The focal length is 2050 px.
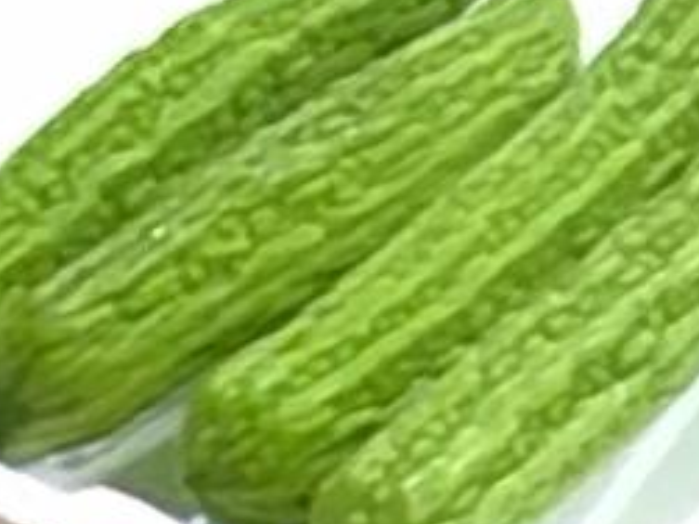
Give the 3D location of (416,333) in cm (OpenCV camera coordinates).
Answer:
(1.7, 1.8, 51.4)

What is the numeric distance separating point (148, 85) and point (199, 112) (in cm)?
1.8

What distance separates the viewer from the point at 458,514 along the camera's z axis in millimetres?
456

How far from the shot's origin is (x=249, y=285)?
0.532 metres

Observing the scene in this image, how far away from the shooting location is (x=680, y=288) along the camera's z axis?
516 mm

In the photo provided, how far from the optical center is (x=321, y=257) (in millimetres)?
546

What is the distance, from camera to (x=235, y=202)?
533 millimetres

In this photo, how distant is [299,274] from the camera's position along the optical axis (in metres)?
0.542

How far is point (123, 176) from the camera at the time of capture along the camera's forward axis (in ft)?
1.897

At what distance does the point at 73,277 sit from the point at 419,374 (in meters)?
0.089

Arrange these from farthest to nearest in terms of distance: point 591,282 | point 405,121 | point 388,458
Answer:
point 405,121 → point 591,282 → point 388,458

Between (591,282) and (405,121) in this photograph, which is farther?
(405,121)

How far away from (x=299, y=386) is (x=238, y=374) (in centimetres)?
1.8

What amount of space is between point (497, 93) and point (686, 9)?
0.062m

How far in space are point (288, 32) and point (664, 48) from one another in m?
0.119

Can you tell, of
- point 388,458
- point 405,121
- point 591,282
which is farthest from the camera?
point 405,121

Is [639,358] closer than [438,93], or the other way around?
[639,358]

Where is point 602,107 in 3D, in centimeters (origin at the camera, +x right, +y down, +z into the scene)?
(7.2, -4.4, 57.9)

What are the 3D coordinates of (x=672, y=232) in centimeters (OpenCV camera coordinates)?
(8.3, -0.8, 52.8)

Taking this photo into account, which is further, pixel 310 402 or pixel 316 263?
pixel 316 263

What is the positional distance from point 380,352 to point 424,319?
0.059 ft

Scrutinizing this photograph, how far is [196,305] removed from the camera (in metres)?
0.524

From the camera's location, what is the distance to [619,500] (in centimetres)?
52.0
